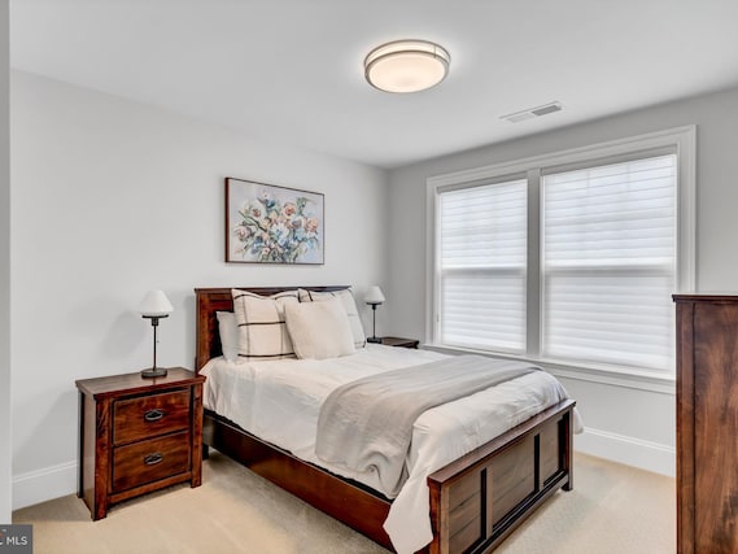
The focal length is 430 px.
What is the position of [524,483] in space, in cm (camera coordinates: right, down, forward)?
(82, 109, 230)

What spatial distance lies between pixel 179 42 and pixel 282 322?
1.84 meters

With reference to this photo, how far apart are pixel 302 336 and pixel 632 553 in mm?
2167

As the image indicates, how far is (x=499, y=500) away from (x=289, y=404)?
1.18 meters

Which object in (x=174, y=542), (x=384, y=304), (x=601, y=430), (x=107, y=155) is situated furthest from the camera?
(x=384, y=304)

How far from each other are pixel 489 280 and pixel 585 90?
5.73 ft

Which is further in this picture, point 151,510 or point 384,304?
point 384,304

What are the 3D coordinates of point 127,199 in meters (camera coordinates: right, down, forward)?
(-1.61, -0.52, 2.83)

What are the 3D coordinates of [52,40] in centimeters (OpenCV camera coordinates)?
(-160, -119, 213)

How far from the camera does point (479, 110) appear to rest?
120 inches

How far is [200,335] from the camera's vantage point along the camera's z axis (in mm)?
3137

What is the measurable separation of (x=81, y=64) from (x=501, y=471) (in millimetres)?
3101

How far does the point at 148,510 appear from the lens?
2.37m

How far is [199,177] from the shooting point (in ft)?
10.5

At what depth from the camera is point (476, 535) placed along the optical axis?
6.36 ft

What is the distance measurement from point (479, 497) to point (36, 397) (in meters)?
2.51

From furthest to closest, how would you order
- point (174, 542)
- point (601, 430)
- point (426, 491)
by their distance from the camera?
point (601, 430) → point (174, 542) → point (426, 491)

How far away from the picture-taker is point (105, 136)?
8.97 feet

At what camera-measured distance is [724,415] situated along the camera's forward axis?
5.21 feet

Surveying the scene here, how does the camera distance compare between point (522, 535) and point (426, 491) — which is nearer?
point (426, 491)

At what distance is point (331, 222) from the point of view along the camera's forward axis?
13.7ft

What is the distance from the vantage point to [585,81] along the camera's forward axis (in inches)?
103

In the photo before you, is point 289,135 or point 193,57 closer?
point 193,57
